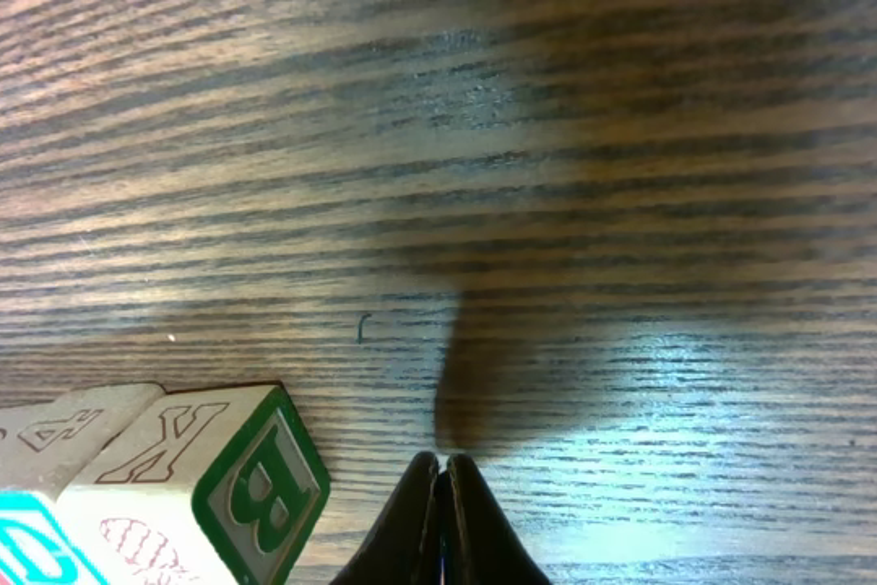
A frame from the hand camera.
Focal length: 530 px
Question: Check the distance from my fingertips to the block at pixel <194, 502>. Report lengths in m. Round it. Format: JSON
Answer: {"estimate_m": 0.04}

